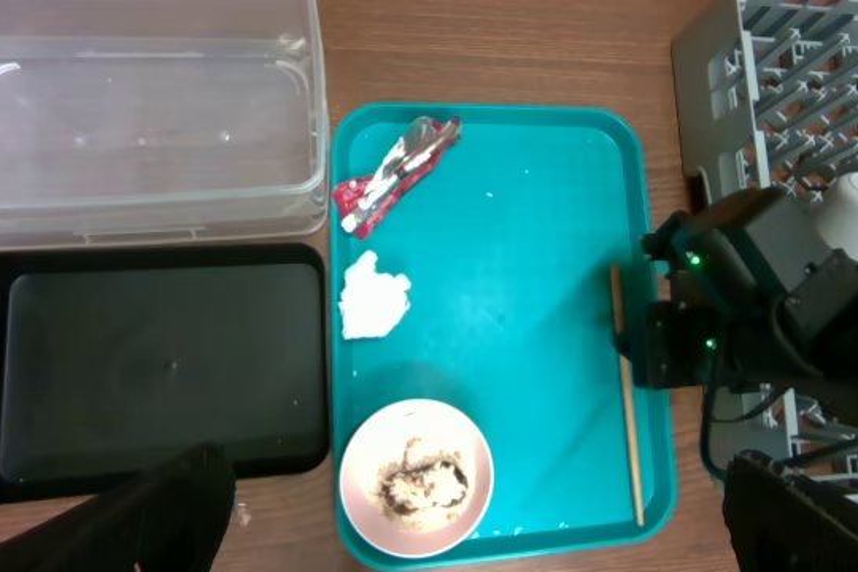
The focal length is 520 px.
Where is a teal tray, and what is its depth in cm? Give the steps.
Location: (506, 235)
Opposite edges: (332, 338), (612, 326)
Apparent span = sqrt((612 - 332)**2 + (338 - 326)**2) = 280 px
True span ~ 26.0 cm
Depth = focal length * true span / apparent span = 520 * 26.0 / 280 = 48.3 cm
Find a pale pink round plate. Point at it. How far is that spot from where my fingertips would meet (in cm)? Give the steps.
Where the fingertips would meet: pixel (475, 470), depth ~ 9.5 cm
Pale pink round plate: pixel (425, 420), depth ~ 43.3 cm
Forward = object depth - fingertip depth = 43.3 - 9.5 = 33.8 cm
Right of the fingertips ~ -4.6 cm
Down from the fingertips ~ 7.7 cm
Straight-line distance = sqrt(forward**2 + right**2 + down**2) = sqrt(33.8**2 + (-4.6)**2 + 7.7**2) = 35.0 cm
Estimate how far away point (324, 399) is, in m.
0.445
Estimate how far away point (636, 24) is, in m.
0.561
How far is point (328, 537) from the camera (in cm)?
43.3
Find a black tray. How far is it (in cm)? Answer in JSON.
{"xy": [150, 348], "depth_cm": 43.0}
